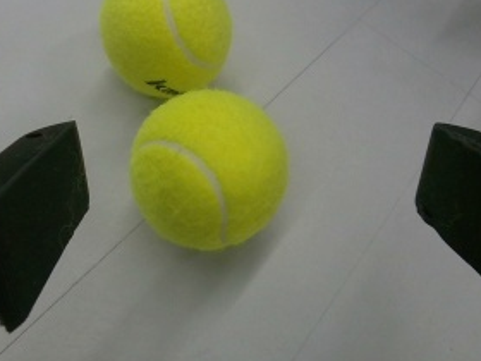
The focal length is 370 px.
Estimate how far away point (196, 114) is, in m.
0.14
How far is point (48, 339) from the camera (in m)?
0.15
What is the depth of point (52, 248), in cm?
7.9
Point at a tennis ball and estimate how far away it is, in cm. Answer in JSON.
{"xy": [208, 162], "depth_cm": 12.9}
